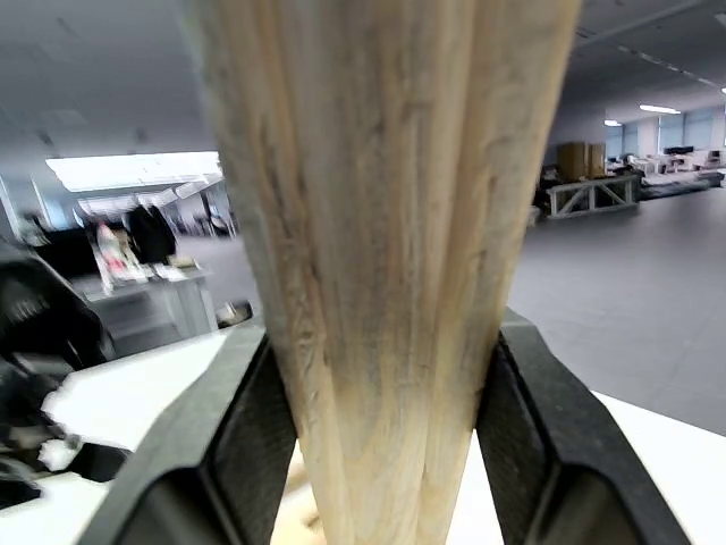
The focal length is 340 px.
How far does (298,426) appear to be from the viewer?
79 mm

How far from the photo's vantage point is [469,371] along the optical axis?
70 mm

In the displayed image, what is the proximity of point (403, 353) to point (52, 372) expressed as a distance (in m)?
0.326

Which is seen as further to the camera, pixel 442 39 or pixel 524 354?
pixel 524 354

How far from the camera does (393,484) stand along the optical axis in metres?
0.089

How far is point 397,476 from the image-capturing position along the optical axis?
0.285 feet

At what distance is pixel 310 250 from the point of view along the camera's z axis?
0.185ft

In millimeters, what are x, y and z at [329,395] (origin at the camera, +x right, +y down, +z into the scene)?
(-8, 22, 72)

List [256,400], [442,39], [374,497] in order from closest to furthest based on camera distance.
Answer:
[442,39]
[256,400]
[374,497]

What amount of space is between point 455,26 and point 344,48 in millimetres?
13

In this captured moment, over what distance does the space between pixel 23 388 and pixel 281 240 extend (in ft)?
1.023

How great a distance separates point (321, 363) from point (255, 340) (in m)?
0.015

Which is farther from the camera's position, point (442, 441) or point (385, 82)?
point (442, 441)

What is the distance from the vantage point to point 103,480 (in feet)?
0.856

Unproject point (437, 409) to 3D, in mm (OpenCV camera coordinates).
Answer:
(15, 26, 75)

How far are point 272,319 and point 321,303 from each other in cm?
1.0

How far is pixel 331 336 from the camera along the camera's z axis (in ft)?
0.210

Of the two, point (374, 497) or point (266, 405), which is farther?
point (374, 497)

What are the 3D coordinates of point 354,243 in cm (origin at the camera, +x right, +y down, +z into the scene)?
(-0.2, -0.7, 5.6)

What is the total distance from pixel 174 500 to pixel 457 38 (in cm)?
7.4

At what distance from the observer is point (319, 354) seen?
2.62 inches

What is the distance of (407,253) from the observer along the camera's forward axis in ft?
0.184

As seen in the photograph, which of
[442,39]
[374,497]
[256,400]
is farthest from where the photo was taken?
[374,497]
